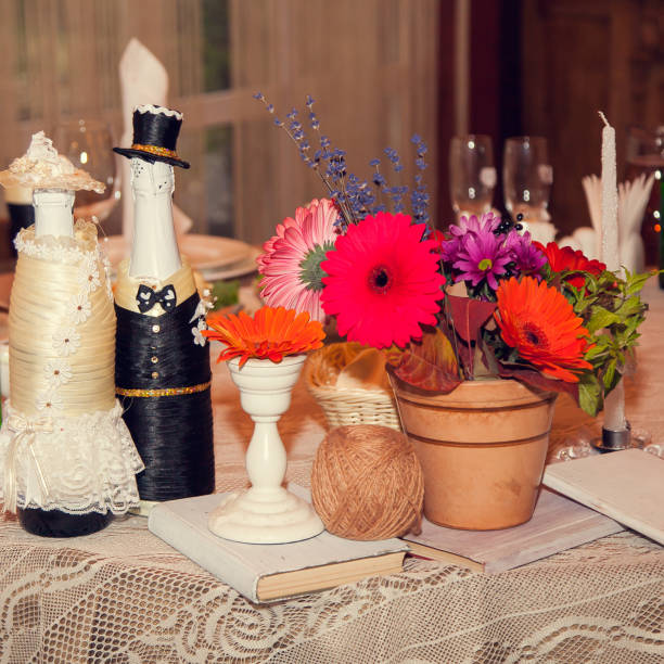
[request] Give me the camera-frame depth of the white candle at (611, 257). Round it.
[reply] approx. 1.5 m
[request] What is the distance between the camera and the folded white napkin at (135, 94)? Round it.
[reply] approx. 2.1 m
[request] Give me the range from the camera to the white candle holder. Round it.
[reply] approx. 1.3 m
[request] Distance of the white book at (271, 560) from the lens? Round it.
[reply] approx. 1.3 m
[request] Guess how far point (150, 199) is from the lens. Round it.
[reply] approx. 1.4 m
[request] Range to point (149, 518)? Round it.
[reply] approx. 1.4 m
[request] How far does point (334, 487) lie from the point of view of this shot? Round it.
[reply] approx. 1.3 m
